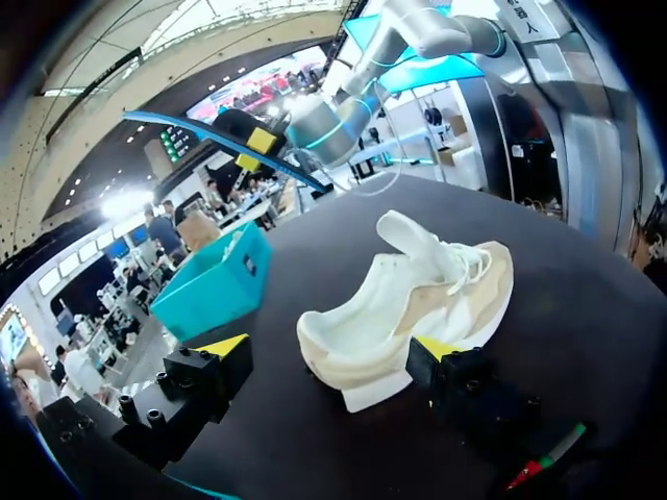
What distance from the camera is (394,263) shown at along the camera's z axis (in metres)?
0.230

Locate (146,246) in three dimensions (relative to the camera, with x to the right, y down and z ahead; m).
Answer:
(-4.950, -0.244, 4.371)

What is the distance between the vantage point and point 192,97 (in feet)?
12.984

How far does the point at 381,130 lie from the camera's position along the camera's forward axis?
465.2 centimetres

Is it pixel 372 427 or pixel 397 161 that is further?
pixel 397 161

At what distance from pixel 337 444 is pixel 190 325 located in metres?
0.481

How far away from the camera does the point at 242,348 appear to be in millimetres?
89

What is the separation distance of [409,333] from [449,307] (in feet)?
0.162

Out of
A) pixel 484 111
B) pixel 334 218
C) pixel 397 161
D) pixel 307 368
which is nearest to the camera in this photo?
pixel 307 368

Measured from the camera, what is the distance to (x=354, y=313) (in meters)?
0.244

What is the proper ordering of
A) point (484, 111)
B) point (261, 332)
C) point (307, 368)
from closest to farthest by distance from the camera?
1. point (307, 368)
2. point (261, 332)
3. point (484, 111)

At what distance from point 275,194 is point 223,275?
12.055 ft

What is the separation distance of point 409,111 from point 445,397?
4.764m

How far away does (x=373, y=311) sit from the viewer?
248 millimetres

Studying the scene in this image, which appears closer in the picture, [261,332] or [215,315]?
[261,332]

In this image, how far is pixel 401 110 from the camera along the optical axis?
146.43 inches

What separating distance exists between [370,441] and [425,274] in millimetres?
192

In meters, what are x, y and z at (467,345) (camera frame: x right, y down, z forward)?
(0.145, 0.096, 0.188)

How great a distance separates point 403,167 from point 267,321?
15.121 ft

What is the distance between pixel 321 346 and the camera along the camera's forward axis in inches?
6.96

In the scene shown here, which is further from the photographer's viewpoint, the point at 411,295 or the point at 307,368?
the point at 307,368

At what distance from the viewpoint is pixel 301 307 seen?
1.374ft

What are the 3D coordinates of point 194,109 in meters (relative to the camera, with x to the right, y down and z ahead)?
(-3.776, -4.019, 4.209)
